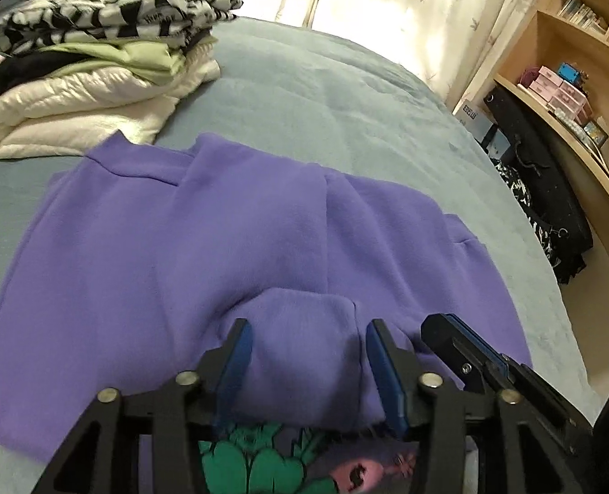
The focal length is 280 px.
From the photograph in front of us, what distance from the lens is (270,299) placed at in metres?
0.15

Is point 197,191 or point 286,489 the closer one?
point 286,489

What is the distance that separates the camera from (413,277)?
21.9cm

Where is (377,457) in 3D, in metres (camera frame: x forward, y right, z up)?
(0.135, 0.046, -0.133)

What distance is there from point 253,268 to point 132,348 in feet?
0.30

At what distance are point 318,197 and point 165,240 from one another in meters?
0.12

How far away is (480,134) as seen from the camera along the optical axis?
3.336 ft

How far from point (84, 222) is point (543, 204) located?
45.75 inches

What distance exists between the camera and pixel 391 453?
0.14 m

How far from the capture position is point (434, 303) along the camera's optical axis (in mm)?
206

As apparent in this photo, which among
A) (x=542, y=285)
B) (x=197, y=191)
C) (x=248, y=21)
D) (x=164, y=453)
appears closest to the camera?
(x=164, y=453)

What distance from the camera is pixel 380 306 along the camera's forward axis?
197 millimetres

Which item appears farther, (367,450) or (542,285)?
(542,285)

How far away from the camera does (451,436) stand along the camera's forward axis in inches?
1.95

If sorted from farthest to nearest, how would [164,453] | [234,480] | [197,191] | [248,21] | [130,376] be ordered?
1. [248,21]
2. [197,191]
3. [130,376]
4. [234,480]
5. [164,453]

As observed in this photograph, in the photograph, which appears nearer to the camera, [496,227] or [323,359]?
[323,359]

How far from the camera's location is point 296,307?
146mm

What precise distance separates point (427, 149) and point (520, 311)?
1.157ft

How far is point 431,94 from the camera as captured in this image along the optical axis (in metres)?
0.85

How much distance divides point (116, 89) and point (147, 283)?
0.701 feet

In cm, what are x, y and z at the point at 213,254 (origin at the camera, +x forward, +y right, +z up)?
(15.2, -5.1, -0.4)

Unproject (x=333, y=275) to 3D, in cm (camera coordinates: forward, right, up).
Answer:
(20.4, 2.1, -2.1)

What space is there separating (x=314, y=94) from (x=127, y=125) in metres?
0.35
